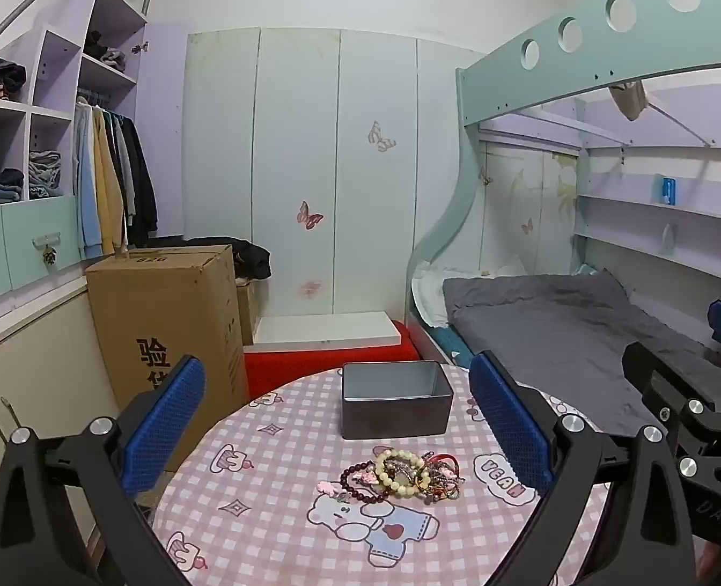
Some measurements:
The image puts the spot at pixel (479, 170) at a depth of 1.53 m.
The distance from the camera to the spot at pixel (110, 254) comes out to 0.92 m.
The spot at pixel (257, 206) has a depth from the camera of 1.44 m.
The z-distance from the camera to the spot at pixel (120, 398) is 0.90 m.
